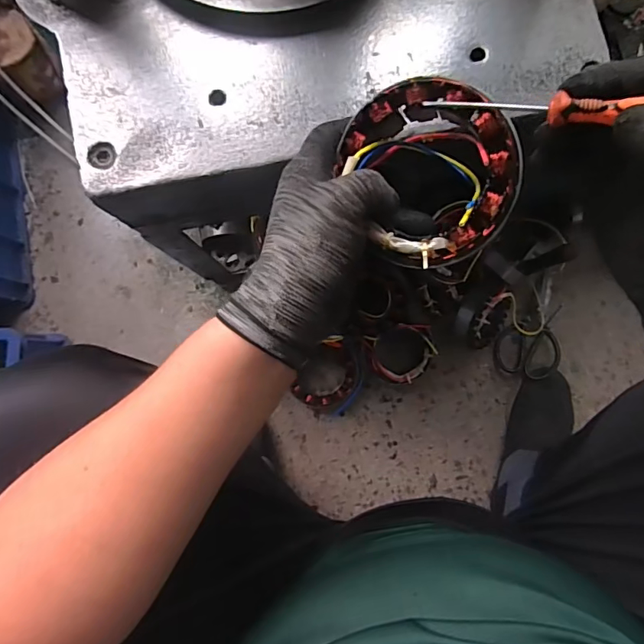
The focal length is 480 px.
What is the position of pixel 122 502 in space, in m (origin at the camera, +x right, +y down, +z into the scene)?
(-0.102, 0.093, 0.268)

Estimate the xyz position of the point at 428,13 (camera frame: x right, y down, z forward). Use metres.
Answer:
(0.095, -0.271, 0.392)

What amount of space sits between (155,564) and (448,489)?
627 mm

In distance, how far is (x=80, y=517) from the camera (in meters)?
0.266

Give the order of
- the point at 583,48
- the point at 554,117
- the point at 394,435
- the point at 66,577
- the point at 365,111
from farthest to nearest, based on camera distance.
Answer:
the point at 394,435 → the point at 583,48 → the point at 365,111 → the point at 66,577 → the point at 554,117

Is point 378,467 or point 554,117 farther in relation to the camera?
point 378,467

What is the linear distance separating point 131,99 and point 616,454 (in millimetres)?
526

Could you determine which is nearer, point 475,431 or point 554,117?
point 554,117

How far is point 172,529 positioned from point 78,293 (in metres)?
0.654

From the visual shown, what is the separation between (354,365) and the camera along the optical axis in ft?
2.589

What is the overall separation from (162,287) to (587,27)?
708 mm

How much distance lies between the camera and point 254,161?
15.20 inches

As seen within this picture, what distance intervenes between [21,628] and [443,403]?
677 mm

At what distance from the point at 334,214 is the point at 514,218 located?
2.037ft

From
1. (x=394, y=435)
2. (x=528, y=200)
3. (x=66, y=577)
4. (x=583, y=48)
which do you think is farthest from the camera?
(x=394, y=435)

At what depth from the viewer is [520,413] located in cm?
79.8

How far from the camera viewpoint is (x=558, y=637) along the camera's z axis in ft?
0.992

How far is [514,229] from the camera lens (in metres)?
0.785

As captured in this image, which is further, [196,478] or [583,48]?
[583,48]

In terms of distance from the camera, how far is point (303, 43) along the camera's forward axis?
39.1cm

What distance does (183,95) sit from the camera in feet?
1.277

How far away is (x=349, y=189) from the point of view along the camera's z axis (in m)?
0.264

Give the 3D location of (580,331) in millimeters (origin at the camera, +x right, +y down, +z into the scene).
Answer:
(483, 15, 854)
